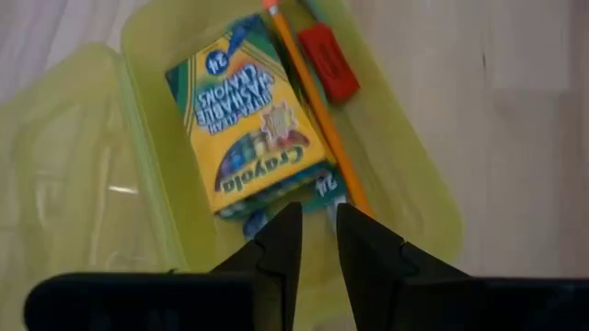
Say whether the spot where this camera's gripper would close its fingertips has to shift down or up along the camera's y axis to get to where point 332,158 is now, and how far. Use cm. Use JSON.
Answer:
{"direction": "up", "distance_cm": 2.4}

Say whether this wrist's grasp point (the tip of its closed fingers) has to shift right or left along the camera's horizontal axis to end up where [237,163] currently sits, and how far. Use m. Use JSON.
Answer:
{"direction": "left", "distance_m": 0.043}

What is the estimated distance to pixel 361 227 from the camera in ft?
0.272

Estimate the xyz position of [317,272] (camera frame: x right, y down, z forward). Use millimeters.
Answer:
(13, 61, 175)

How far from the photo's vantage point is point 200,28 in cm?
21.9

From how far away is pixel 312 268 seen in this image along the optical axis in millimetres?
176

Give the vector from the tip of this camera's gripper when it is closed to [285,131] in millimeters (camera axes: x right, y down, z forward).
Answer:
(-16, -39, 50)

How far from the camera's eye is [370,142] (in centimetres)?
18.6

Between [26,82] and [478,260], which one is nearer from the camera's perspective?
[478,260]

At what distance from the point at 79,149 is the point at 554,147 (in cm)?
32.1

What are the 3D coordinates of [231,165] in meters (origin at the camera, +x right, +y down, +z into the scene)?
(-0.036, -0.002, 0.166)

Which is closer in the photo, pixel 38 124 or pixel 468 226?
pixel 468 226

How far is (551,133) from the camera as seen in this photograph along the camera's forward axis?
0.568 ft

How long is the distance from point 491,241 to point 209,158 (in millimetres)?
165

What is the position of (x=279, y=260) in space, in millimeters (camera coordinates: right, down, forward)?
(-4, 20, 65)

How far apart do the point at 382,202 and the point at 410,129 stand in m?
0.049

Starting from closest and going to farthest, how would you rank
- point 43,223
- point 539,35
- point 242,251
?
point 242,251, point 539,35, point 43,223

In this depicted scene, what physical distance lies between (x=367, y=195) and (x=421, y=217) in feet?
0.107

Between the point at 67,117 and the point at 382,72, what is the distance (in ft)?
0.792

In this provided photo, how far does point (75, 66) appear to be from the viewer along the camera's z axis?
9.53 inches

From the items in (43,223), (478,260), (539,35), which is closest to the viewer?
(478,260)

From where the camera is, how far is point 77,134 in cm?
22.9

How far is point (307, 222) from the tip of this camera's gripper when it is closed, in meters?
0.074

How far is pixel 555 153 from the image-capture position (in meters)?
0.170

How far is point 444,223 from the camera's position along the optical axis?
16.8 centimetres

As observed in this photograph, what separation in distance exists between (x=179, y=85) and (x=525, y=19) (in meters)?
0.228

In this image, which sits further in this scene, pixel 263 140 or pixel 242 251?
pixel 263 140
